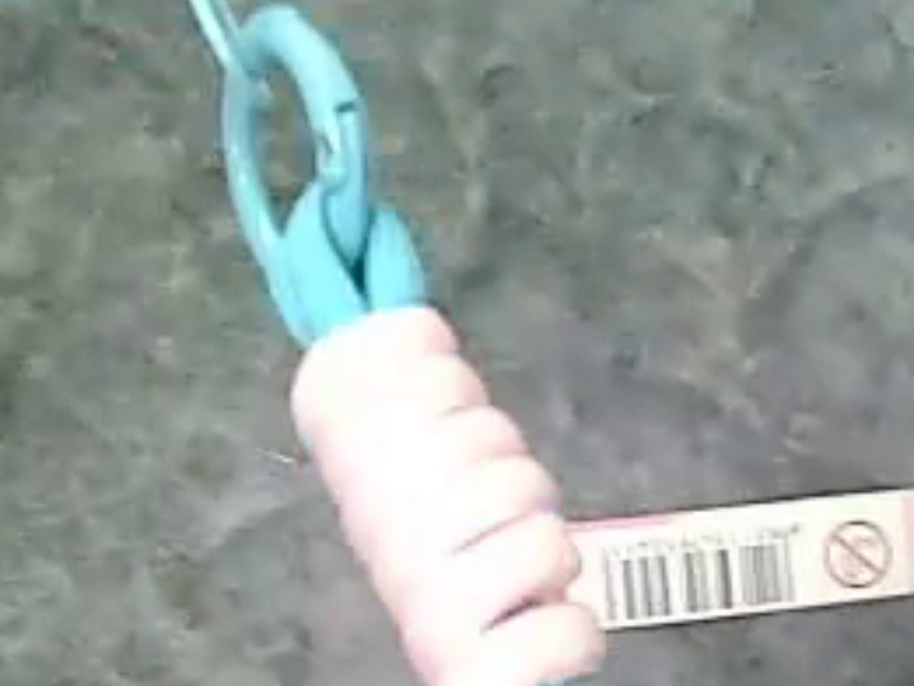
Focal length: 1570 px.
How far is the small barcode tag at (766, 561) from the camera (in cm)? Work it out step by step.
True span ~ 1.6 cm
Edges: (761, 504), (772, 609)
Apparent span = sqrt((772 - 761)**2 + (609 - 504)**2) = 106 px
Distance = focal length * true span / apparent span = 1570 * 1.6 / 106 = 23.7 cm
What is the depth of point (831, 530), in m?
0.24
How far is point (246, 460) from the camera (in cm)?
23.5
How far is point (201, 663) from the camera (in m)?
0.23
